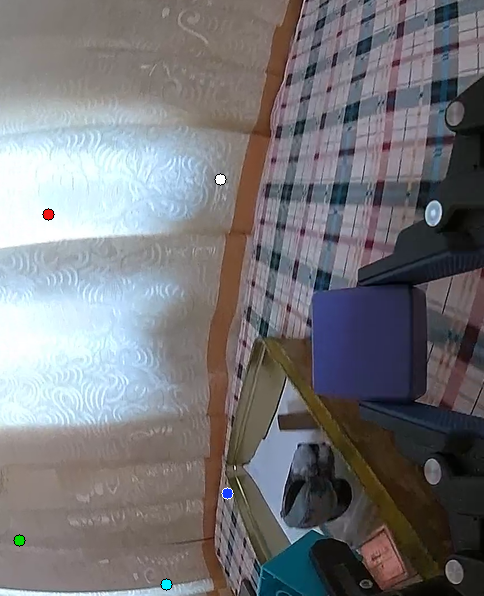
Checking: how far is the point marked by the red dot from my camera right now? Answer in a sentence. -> Relative to the camera, the point marked by the red dot sits at a depth of 377 millimeters.
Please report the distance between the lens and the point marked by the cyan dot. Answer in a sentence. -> The point marked by the cyan dot appears at a camera distance of 524 millimeters.
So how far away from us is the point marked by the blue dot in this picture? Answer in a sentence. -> Looking through the camera, the point marked by the blue dot is about 524 millimeters away.
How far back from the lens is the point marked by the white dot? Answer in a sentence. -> The distance from the camera to the point marked by the white dot comes out to 448 millimeters.
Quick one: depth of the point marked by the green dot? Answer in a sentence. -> From where the picture was taken, the point marked by the green dot is about 424 millimeters away.
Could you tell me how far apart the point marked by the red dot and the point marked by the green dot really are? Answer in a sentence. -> Measured in 3D, the distance from the point marked by the red dot to the point marked by the green dot is 571 millimeters.
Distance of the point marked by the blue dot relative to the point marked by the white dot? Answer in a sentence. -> The point marked by the blue dot lies at a distance from the point marked by the white dot of about 498 millimeters.
